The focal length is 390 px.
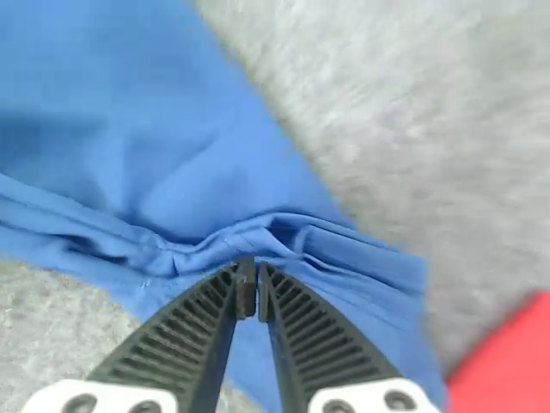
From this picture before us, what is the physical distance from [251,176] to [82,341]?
12.4 cm

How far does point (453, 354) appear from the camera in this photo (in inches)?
9.07

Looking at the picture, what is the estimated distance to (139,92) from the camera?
0.16m

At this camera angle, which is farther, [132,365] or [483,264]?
[483,264]

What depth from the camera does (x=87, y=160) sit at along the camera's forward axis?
0.534 ft

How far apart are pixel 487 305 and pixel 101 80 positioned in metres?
0.23

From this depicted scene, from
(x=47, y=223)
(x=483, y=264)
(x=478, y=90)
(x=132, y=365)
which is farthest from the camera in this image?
(x=483, y=264)

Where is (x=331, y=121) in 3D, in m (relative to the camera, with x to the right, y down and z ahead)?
(0.023, -0.040, 0.184)

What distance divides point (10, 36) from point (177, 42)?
2.48 inches

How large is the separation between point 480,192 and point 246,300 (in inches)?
5.77

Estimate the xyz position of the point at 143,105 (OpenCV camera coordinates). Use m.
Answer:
(-0.058, -0.042, 0.160)

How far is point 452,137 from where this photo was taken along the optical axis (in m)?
0.19

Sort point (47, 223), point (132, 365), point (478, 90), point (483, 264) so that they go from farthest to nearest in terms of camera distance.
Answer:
point (483, 264)
point (478, 90)
point (47, 223)
point (132, 365)

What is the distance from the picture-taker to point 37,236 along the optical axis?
15.8 cm

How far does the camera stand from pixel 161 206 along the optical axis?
170 mm

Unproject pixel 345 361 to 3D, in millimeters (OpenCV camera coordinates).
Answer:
(13, 34, 85)

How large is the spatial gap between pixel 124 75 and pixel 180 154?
38 millimetres

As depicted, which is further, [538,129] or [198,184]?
[538,129]

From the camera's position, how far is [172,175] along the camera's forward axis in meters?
0.17

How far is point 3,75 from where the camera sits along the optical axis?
151mm

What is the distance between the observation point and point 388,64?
0.18 m

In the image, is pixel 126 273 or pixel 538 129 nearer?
pixel 126 273

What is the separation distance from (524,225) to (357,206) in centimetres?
9.5
